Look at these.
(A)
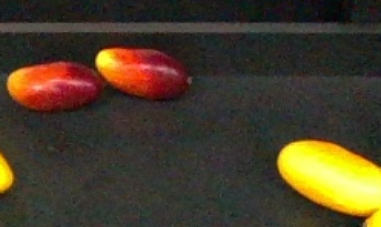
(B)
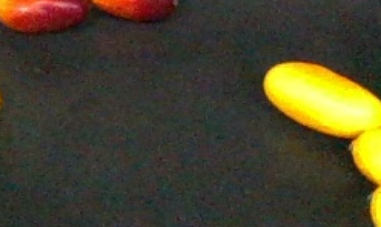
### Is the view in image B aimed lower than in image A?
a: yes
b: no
a: yes

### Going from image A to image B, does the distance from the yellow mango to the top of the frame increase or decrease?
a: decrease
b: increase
a: decrease

